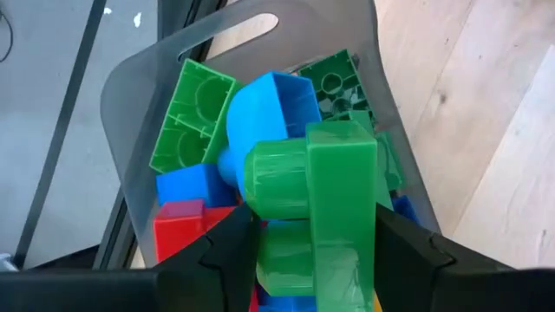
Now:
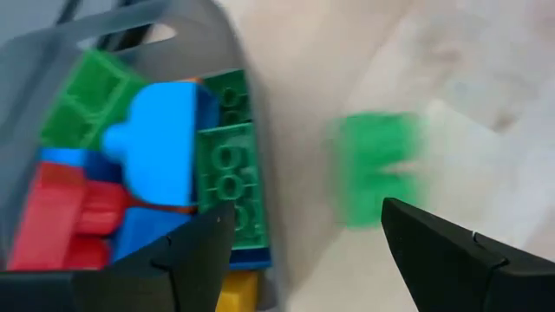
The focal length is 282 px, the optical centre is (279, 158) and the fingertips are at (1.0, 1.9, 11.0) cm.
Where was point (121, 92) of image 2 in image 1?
[228, 97]
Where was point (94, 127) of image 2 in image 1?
[210, 141]
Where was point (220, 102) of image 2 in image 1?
[320, 90]
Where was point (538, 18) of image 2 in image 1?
out of view
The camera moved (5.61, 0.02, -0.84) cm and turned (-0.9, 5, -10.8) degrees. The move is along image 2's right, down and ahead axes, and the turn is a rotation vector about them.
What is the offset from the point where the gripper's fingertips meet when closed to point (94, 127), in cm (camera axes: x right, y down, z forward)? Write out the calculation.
Same point in image 1: (210, 141)
Lens distortion: small
Corrected for the turn = (210, 141) rotated by (0.9, -5, 10.8) degrees = (188, 121)
Shift in x = 188 - 94 = 94 px
Pixels from centre = 188 - 279 = -91 px
Depth = (focal length * move right - pixels from centre * move ahead) / shift = (282 * 5.61 - (-91) * (-0.84)) / 94 = (1582.02 - 76.44) / 94 = 1505.58 / 94 = 16.0 cm
Right of the camera = (x - centre x) * depth / focal length = (94 - 279) * 16.0 / 282 = -10.5 cm
Down from the camera = (y - centre y) * depth / focal length = (127 - 158) * 16.0 / 282 = -1.8 cm
Offset = (right, down, depth) - fingertips = (-10.5, -1.8, 16.0) - (1.0, 1.9, 11.0) = (-11.5, -3.7, 5.0) cm
Between the fingers? no
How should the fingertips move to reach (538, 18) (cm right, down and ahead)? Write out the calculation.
Same point in image 1: out of view, so can't triangulate
Depth ≈ 17.2 cm
Right of the camera ≈ 16.0 cm
Down from the camera ≈ -8.6 cm
Offset = (right, down, depth) - fingertips = (16.0, -8.6, 17.2) - (1.0, 1.9, 11.0) = (15.0, -10.5, 6.2) cm
Between the fingers? no
